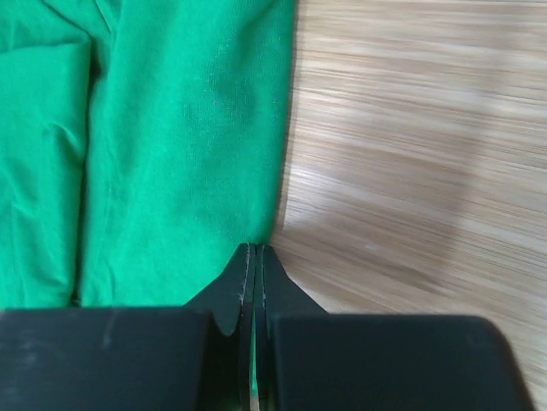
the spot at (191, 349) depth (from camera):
34 millimeters
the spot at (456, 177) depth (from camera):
113 millimeters
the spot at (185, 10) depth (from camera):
143 millimeters
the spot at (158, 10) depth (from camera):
148 millimeters
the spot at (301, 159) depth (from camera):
137 millimeters
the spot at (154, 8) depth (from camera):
148 millimeters
